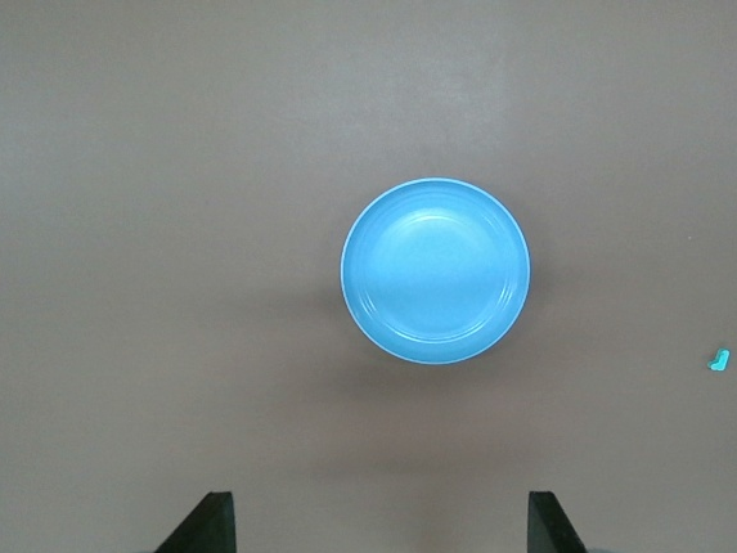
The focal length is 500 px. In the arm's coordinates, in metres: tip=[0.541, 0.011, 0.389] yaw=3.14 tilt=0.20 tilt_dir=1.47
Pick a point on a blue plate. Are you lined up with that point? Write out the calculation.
Blue plate: pixel (436, 270)
Where the gripper would land: (411, 269)
Gap right in the picture: about 0.027 m
Gap up in the picture: about -0.002 m
Picture right, in the arm's axes = (cos(yaw), sin(yaw)) = (cos(3.14), sin(3.14)) = (-1.000, 0.002)
Picture up, in the arm's axes = (-sin(yaw), cos(yaw)) = (-0.002, -1.000)
Move = gap right * picture right + gap up * picture up = 0.027 * (-1.000, 0.002) + (-0.002) * (-0.002, -1.000) = (-0.027, 0.002) m
Goal = tip + move = (0.541, 0.011) + (-0.027, 0.002) = (0.514, 0.013) m
Distance to move = sqrt((-0.027)^2 + 0.002^2) = 0.027 m
Lined up (within 0.02 m)? 0.027 >= 0.02, so no
